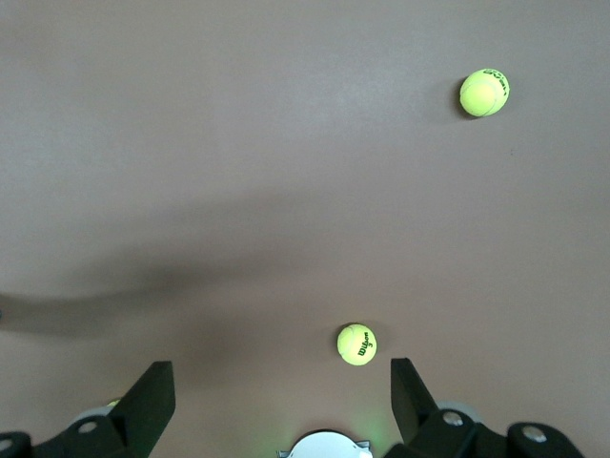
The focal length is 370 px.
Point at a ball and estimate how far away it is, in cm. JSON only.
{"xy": [486, 90], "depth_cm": 52.6}
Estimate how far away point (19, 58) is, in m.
0.56
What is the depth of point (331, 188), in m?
0.61
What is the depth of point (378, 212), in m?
0.62
